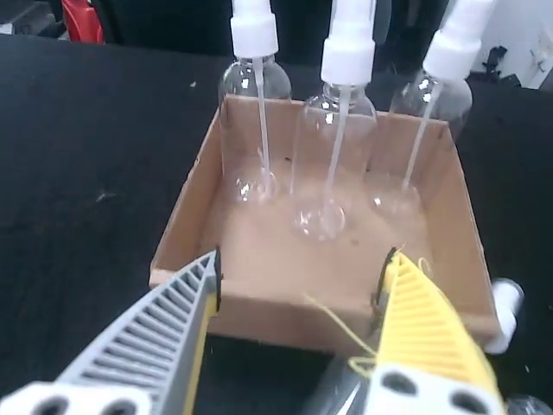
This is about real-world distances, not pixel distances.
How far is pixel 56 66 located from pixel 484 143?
1.411ft

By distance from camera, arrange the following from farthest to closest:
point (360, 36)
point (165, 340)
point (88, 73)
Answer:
point (88, 73), point (360, 36), point (165, 340)

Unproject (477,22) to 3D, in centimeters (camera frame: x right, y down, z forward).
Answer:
(9.2, -7.8, 17.1)

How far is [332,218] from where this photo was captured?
0.873 feet

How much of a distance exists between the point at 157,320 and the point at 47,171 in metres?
0.266

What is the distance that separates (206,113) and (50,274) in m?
0.192

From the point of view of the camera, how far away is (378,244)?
258 mm

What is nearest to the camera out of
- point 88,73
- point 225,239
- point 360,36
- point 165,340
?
point 165,340

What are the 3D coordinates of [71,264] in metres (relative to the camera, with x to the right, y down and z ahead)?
(-0.123, 0.039, 0.249)

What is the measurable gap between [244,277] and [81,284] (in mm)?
99

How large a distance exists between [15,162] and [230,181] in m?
0.176

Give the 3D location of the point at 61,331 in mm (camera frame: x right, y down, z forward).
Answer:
(-114, 72, 219)

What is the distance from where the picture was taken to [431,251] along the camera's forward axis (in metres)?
0.252

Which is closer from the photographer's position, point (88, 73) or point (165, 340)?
point (165, 340)

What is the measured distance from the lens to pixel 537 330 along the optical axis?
0.224 meters

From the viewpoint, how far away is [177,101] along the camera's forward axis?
0.378m

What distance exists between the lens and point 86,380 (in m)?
0.072

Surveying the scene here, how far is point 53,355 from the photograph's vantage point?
21.0cm

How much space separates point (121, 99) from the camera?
378 mm

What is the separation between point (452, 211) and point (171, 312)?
0.194 meters

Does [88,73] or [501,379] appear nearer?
[501,379]

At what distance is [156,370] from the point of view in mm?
78
